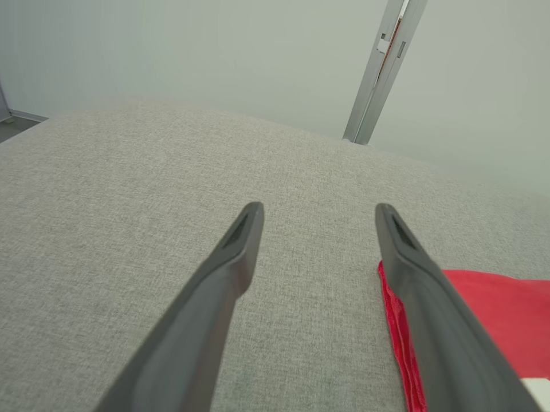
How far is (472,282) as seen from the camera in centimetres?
21.7

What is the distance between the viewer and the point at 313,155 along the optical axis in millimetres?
355

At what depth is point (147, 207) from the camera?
0.801ft

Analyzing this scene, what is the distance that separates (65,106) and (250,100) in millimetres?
541

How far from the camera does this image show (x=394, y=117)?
67.8 cm

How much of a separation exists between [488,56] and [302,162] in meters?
0.570

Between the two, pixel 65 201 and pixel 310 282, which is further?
pixel 65 201

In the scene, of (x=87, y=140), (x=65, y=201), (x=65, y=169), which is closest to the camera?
(x=65, y=201)

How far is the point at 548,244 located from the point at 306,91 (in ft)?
1.875

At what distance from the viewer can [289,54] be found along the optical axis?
0.639 meters

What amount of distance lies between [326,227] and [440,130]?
607mm

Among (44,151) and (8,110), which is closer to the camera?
(44,151)

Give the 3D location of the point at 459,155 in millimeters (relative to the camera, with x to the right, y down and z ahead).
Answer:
(504, -139, 701)

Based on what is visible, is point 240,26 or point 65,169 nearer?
point 65,169

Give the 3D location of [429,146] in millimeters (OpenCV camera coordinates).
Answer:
(417, -161, 702)

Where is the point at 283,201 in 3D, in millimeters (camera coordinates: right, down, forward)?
(9, -5, 273)

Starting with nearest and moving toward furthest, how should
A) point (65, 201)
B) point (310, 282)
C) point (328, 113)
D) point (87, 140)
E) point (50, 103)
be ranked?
1. point (310, 282)
2. point (65, 201)
3. point (87, 140)
4. point (328, 113)
5. point (50, 103)

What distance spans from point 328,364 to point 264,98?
66.1 cm

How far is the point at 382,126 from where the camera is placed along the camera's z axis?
69.7 centimetres

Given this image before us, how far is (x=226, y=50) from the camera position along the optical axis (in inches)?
26.01

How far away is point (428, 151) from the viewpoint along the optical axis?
28.05 inches

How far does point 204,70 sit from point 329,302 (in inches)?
26.72

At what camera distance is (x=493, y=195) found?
0.365m
